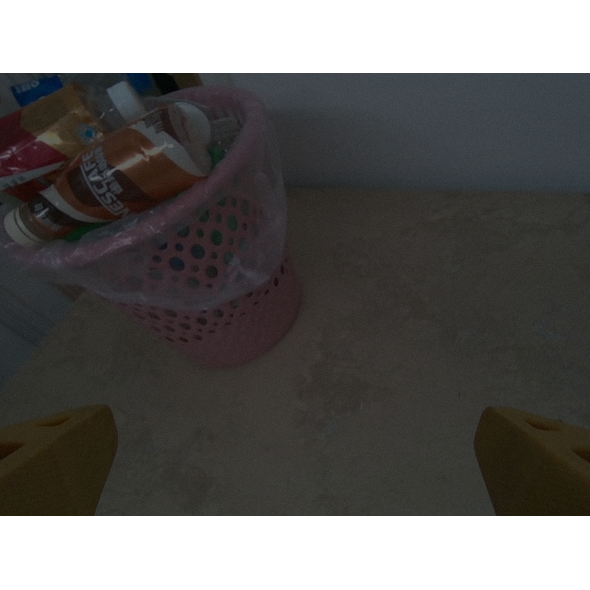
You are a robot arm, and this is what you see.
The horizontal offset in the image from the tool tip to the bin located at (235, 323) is 0.065 meters to the left.
